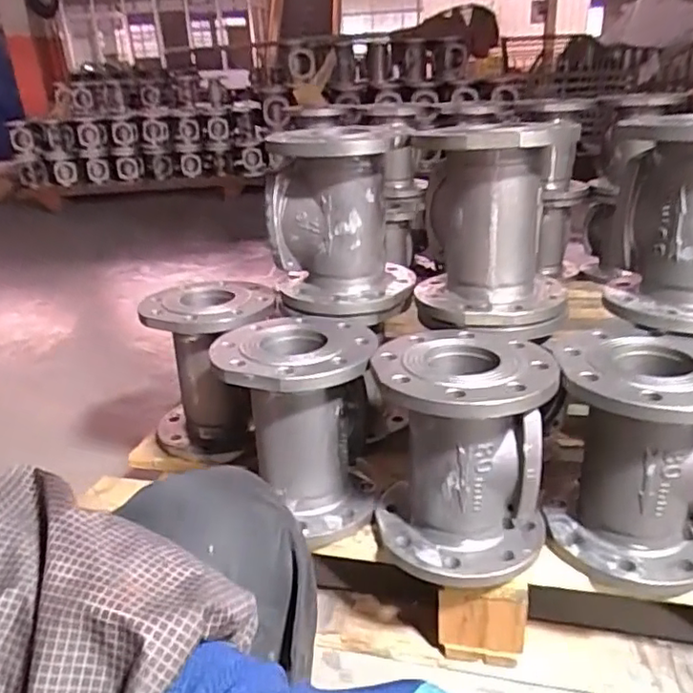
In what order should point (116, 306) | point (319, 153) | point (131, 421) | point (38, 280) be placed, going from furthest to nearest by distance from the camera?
1. point (38, 280)
2. point (116, 306)
3. point (131, 421)
4. point (319, 153)

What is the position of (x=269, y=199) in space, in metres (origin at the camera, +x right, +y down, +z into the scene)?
(-0.100, -0.192, 0.810)

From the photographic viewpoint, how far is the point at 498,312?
748 millimetres

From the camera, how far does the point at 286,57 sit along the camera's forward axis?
2670 mm

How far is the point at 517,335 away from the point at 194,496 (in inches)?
19.62

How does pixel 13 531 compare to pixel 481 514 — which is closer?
pixel 13 531

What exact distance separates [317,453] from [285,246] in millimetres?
282

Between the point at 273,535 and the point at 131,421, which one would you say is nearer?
the point at 273,535

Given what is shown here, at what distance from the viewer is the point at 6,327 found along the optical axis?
75.35 inches

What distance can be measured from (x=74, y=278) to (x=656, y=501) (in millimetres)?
2339

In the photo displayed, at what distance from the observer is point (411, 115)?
143.6 centimetres

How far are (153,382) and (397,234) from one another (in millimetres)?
722

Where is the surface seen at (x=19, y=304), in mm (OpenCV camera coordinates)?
(-1295, -164, 2459)

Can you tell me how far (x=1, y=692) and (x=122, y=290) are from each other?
7.461 feet

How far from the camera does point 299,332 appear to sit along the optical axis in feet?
2.560

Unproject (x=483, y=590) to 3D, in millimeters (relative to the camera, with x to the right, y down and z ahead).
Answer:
(155, 276, 703)

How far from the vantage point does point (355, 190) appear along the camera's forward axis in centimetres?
80.1

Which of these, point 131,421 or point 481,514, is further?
point 131,421

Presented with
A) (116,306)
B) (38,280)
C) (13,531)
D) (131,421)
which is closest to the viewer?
(13,531)

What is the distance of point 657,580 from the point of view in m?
0.638

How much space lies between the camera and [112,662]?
22.3cm

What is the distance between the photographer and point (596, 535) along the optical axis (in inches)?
26.96

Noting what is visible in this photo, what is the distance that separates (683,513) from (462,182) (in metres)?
0.444
